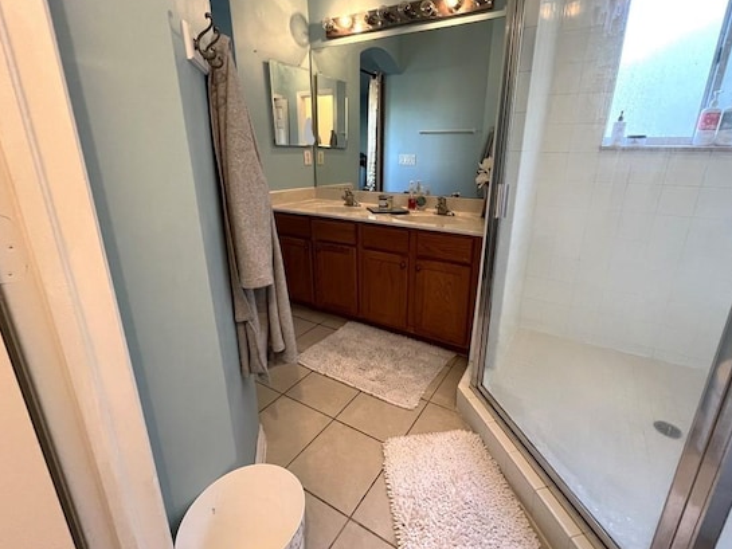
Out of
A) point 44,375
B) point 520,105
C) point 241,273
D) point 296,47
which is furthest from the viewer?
point 296,47

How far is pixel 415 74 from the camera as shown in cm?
216

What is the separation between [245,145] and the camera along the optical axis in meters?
0.91

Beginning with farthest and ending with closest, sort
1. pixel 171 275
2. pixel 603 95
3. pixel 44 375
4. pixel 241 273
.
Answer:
pixel 603 95 > pixel 241 273 > pixel 171 275 > pixel 44 375

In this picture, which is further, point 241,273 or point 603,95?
point 603,95

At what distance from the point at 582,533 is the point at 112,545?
1216mm

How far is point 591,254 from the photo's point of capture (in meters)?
1.88

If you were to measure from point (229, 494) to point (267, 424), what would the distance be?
574 mm

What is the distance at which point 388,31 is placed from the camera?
217cm

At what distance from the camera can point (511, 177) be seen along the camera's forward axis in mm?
1458

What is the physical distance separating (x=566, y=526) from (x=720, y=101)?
6.18 feet

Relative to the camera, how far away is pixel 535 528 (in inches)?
43.1

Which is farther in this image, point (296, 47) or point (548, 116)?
point (296, 47)

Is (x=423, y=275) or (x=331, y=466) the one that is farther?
(x=423, y=275)

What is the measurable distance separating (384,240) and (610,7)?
169 cm

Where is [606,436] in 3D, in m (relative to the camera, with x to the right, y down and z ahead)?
(1.01, 0.67, 1.34)

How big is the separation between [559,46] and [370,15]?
1280mm

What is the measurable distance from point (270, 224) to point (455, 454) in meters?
1.18

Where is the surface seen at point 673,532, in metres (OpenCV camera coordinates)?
(0.73, 0.61, 0.76)

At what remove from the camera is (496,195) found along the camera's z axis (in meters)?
1.41

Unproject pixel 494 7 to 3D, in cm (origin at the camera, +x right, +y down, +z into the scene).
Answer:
(77, -158, 179)

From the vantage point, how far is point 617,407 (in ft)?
4.88

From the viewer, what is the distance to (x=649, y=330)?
1718mm
